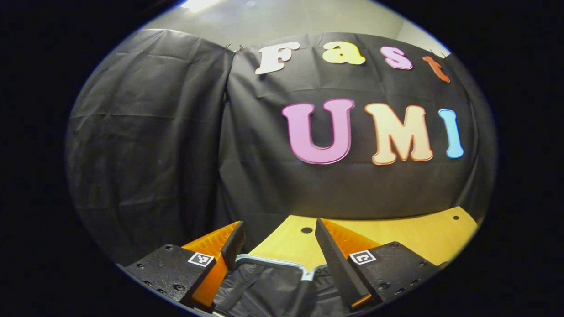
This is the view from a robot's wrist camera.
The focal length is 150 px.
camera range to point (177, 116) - 54.2 centimeters
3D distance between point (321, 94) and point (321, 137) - 22.3 centimeters
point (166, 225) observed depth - 44.0 centimeters
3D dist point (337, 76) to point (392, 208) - 74.2 centimeters
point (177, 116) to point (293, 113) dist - 55.6 centimeters
